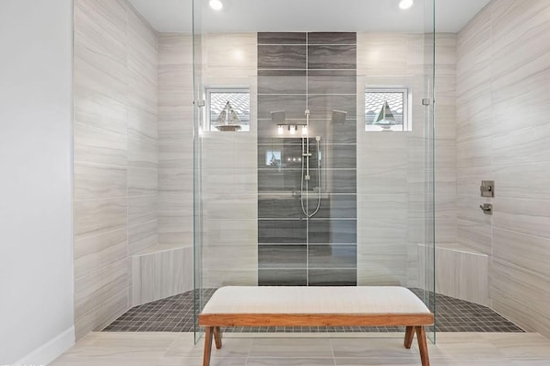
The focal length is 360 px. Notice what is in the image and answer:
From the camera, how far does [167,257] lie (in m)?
3.26

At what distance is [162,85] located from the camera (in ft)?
11.9

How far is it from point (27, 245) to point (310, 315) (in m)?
1.57

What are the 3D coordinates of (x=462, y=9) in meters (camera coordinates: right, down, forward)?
(1.57, -1.46, 3.06)

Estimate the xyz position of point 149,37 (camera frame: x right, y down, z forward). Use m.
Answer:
(-1.19, -1.39, 3.47)

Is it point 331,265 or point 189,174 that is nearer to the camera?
point 331,265

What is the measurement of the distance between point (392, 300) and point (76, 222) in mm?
2015

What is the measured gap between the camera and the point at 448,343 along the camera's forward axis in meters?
2.32

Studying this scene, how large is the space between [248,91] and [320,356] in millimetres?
1768

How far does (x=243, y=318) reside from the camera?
196cm

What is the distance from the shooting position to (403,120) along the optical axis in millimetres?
2471

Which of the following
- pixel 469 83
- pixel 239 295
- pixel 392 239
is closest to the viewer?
pixel 239 295

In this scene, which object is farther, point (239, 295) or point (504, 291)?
point (504, 291)

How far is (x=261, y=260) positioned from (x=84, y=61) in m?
1.83

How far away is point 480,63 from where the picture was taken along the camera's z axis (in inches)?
123

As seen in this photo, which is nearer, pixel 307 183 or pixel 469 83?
pixel 307 183

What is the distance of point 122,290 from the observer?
9.60 feet

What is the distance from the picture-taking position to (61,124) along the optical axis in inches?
89.0

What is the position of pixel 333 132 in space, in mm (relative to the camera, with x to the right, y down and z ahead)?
(401, -346, 2514)

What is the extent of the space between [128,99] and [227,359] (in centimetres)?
222

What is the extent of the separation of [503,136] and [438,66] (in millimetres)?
968

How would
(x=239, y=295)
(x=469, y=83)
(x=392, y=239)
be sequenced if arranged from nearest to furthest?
(x=239, y=295)
(x=392, y=239)
(x=469, y=83)

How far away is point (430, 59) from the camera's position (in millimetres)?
2325
